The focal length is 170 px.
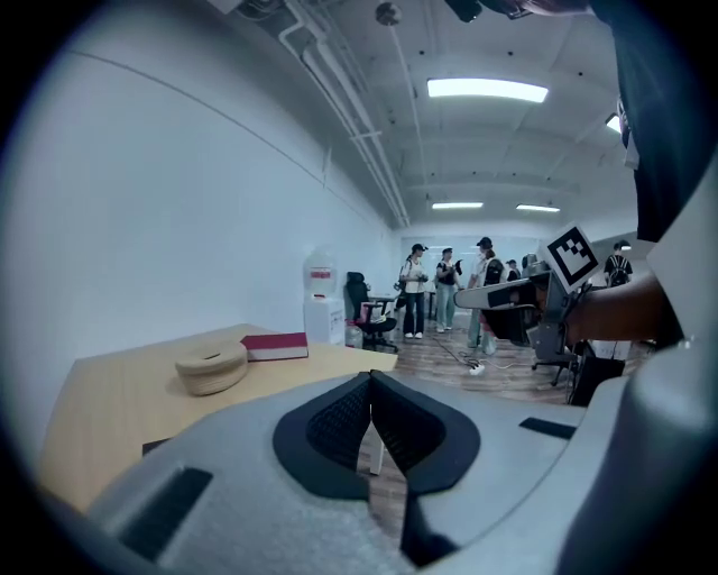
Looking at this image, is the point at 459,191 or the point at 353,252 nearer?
the point at 353,252

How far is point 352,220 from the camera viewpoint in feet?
8.494

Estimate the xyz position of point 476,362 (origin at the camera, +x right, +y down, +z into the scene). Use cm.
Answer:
(148.8, 96.9, 189.7)

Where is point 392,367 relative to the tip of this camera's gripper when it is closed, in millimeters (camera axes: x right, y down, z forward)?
(91, 220, 442)

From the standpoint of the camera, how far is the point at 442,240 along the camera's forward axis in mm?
4578

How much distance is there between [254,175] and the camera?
3.200 ft

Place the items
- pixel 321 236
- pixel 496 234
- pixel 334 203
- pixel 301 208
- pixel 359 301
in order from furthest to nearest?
pixel 496 234
pixel 359 301
pixel 334 203
pixel 321 236
pixel 301 208

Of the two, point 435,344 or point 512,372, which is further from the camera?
point 435,344

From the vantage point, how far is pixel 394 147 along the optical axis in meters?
2.795

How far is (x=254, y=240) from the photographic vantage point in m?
1.064

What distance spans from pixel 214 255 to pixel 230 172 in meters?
0.561

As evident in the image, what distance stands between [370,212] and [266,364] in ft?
11.280

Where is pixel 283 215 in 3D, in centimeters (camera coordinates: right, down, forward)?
(-68.5, -63.2, 130.0)

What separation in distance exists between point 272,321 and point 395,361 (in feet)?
3.517

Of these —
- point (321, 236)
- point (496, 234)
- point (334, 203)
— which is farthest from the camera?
point (496, 234)

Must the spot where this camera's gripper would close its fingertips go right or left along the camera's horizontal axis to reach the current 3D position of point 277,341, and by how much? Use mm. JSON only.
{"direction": "left", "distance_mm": 353}

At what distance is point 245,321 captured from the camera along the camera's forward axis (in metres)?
1.017

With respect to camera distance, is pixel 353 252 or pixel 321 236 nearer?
pixel 321 236

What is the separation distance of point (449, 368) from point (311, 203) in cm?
246.8

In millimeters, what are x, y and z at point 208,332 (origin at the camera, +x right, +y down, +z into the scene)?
(-885, 251, 749)

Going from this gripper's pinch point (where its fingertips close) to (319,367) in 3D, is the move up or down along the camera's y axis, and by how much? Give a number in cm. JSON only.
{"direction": "down", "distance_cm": 21.7}

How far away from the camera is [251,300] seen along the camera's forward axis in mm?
1073

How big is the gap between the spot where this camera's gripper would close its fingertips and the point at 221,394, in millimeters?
497

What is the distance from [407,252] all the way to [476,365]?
3.828m

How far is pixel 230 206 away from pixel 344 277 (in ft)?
5.611

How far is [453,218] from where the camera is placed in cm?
441.1

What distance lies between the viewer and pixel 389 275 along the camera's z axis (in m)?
5.086
